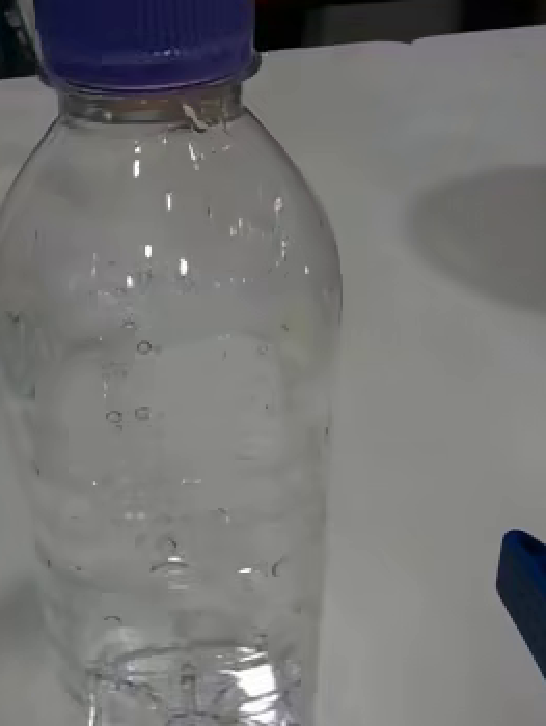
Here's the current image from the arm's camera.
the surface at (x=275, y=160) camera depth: 125 mm
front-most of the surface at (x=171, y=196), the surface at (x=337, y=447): the surface at (x=171, y=196)
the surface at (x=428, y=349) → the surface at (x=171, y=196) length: 301 mm
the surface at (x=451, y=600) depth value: 275 mm
